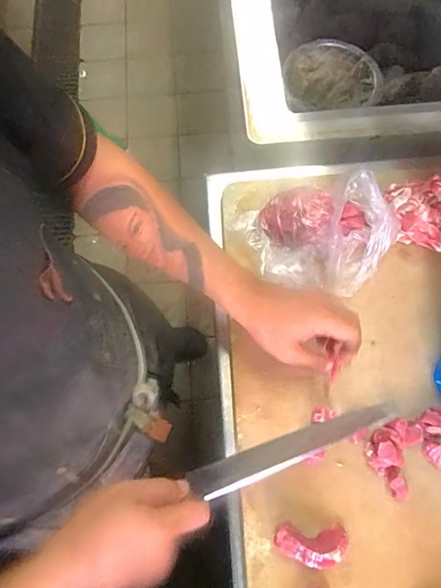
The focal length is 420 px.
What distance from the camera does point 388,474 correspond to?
45.1 cm

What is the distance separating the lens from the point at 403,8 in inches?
41.96

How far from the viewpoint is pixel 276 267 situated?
1.568ft

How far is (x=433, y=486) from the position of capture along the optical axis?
461 millimetres

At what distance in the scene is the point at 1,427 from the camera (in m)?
0.299

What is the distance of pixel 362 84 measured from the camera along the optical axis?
75.7 cm

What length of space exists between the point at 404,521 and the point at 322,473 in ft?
0.319

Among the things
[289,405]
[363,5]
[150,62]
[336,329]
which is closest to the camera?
[336,329]

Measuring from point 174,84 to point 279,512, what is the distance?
1844mm

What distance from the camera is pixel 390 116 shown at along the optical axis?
2.232 ft

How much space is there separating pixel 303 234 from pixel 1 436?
0.373m

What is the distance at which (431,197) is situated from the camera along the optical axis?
53.7 centimetres

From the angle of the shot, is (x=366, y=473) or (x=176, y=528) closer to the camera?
(x=176, y=528)

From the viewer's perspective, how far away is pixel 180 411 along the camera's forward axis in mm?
585

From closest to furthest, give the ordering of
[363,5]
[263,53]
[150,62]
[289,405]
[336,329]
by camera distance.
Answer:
[336,329] → [289,405] → [263,53] → [363,5] → [150,62]

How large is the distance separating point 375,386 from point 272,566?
0.722 feet

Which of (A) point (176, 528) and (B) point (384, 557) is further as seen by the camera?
(B) point (384, 557)

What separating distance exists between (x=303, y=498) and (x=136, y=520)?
191 millimetres

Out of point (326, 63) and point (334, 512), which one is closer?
point (334, 512)

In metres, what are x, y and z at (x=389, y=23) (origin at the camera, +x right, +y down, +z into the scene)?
(0.465, -0.742, 1.120)

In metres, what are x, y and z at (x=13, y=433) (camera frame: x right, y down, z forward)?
(-0.146, 0.099, 0.305)

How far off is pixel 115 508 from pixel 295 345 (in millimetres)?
220

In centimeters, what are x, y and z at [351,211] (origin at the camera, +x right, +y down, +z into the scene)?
(16.6, -10.4, 52.4)
